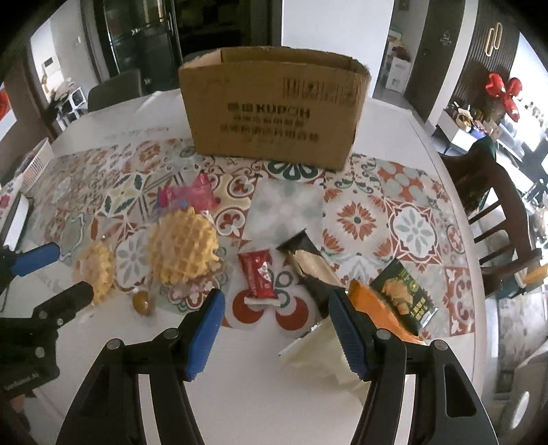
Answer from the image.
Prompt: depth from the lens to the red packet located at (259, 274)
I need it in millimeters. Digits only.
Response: 200

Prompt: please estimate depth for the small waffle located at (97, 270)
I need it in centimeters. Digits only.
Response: 18.4

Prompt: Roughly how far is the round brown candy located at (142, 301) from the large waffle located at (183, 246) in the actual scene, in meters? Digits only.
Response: 0.078

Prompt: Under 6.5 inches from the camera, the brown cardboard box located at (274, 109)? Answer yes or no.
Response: No.

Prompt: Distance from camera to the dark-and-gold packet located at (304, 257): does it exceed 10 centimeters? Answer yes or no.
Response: Yes.

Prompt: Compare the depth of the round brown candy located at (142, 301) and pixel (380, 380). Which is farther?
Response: round brown candy located at (142, 301)

